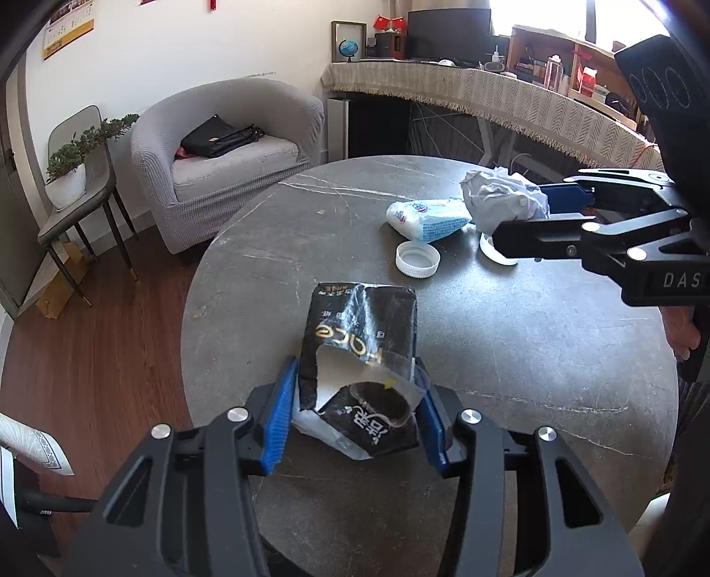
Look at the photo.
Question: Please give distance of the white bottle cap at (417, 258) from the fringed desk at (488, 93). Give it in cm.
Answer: About 89.9 cm apart.

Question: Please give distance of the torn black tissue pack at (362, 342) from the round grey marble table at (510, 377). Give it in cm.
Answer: About 9.2 cm apart.

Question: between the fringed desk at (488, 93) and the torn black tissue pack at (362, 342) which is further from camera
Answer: It would be the fringed desk.

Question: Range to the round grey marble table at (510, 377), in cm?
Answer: Looks like 13.0 cm.

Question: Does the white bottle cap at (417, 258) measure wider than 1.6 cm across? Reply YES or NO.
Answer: YES.

